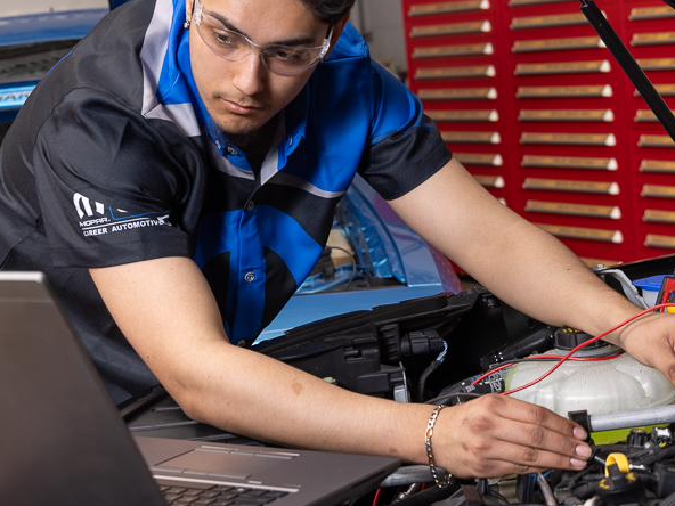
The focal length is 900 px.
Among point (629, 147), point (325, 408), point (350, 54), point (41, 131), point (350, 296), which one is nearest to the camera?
point (325, 408)

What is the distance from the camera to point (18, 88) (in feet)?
7.12

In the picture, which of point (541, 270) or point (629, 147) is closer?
point (541, 270)

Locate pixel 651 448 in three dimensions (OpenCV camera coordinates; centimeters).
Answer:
(30, 19, 88)

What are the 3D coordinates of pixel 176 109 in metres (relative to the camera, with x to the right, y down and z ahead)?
(-0.21, -0.18, 1.14)

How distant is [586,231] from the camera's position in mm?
4036

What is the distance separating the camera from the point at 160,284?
3.27 feet

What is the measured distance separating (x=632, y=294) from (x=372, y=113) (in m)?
0.46

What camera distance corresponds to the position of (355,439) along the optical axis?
0.91 meters

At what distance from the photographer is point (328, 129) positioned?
4.47ft

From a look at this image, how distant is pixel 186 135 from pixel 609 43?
0.65 metres

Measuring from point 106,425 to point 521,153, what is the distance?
382cm

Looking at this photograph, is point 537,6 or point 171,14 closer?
point 171,14

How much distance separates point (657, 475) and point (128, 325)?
566 mm

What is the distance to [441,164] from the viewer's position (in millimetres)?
1388

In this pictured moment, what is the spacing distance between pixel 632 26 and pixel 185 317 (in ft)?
10.0

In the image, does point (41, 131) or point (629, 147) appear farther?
point (629, 147)

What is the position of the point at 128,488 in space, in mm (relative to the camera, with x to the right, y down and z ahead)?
(-147, 165, 627)

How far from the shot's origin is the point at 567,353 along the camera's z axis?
1132 mm

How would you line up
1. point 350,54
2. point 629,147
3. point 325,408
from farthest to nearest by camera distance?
point 629,147, point 350,54, point 325,408

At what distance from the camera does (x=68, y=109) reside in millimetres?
1096

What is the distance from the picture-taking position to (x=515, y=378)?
1100mm

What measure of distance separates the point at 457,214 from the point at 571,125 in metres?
2.79
